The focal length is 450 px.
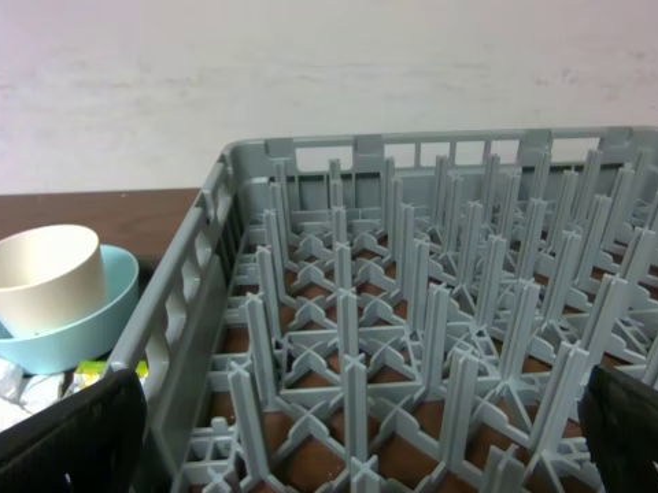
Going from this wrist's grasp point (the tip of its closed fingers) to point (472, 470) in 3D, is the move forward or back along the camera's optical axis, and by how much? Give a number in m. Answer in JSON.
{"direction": "forward", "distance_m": 0.146}

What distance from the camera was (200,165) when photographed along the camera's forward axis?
0.61m

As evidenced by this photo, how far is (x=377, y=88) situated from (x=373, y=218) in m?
0.18

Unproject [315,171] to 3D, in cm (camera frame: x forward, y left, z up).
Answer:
(49.4, 1.3, 8.2)

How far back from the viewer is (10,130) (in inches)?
23.20

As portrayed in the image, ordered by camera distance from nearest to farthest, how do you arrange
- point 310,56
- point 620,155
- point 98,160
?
1. point 620,155
2. point 310,56
3. point 98,160

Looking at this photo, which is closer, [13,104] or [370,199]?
[370,199]

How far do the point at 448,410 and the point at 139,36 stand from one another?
0.53 metres

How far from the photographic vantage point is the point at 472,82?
553 mm

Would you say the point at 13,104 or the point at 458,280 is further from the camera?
the point at 13,104

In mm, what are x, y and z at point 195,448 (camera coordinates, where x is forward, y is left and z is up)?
(262, 77, -117)

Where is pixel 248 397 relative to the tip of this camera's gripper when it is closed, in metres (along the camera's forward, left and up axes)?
(0.125, 0.044, -0.040)

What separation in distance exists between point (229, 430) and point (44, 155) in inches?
20.28

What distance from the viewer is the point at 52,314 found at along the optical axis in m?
0.30

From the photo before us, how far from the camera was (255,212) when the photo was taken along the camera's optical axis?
1.635 feet

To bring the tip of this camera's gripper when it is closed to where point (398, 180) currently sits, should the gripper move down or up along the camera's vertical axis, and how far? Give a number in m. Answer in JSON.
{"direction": "up", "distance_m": 0.101}

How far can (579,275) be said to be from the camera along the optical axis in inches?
15.18

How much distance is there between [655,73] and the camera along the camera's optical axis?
54.5 centimetres

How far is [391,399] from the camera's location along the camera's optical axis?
11.31 inches

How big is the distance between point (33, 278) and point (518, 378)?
0.34 meters

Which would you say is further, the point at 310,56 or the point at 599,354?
the point at 310,56

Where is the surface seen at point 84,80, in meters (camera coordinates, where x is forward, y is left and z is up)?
(0.557, 0.298, 0.203)

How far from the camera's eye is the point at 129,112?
1.889 ft

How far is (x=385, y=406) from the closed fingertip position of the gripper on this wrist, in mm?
194

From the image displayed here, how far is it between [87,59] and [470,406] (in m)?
0.57

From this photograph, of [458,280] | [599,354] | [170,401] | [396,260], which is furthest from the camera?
[396,260]

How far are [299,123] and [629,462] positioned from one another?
21.61 inches
